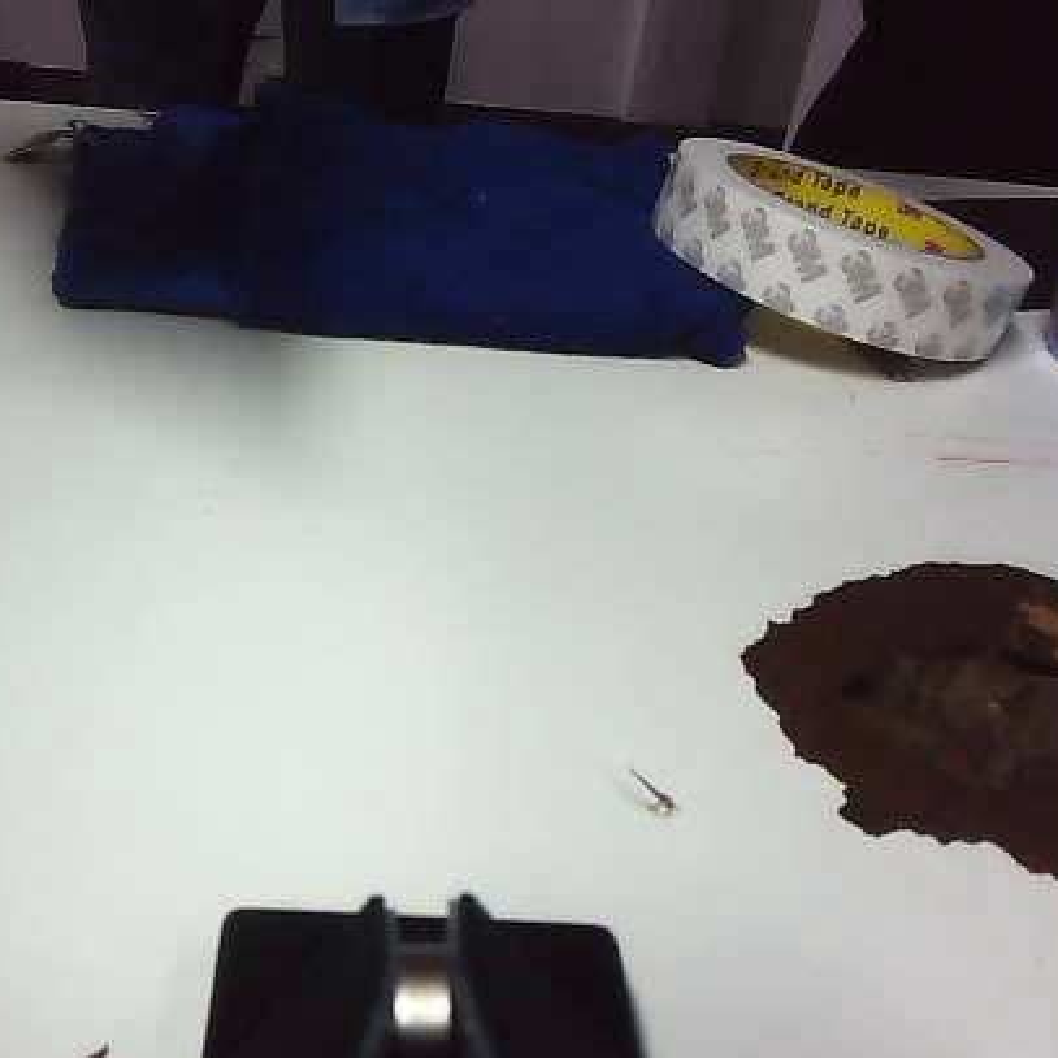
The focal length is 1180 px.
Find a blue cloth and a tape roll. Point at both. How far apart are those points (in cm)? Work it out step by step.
Blue cloth: at (308, 214), depth ≈ 36.5 cm
Tape roll: at (820, 245), depth ≈ 33.9 cm
Offset across the image ≈ 14.9 cm
Depth offset = 36.5 - 33.9 = 2.6 cm
Distance = √(offset across the image² + depth offset²) = √(14.9² + 2.6²) = 15.1 cm
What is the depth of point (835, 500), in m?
0.302
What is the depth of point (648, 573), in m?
0.267
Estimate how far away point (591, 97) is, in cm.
323.4
